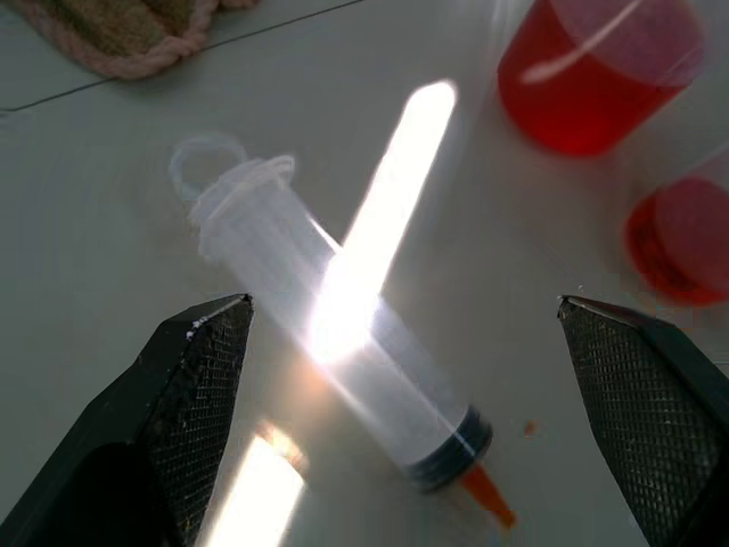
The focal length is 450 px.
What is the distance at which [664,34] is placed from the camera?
0.187 m

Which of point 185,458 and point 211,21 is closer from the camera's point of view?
point 185,458

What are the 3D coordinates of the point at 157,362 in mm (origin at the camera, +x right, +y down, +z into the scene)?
(-30, 12, 66)

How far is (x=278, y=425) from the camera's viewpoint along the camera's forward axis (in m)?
0.175

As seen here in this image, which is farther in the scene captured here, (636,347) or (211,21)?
(211,21)

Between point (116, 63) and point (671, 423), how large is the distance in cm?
26.7

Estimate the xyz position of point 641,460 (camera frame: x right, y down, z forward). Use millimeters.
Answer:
(44, 29, 71)

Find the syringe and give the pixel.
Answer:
(341, 343)

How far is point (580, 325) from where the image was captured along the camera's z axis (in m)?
0.094

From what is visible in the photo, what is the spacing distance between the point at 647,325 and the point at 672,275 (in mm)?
184

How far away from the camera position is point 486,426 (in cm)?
17.6

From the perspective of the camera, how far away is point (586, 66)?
0.209 m

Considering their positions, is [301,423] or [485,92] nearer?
[301,423]

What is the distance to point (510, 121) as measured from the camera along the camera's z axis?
26.8cm

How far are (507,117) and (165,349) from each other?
0.256 meters

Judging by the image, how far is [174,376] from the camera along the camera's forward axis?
0.064 meters

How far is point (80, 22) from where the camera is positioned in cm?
22.9
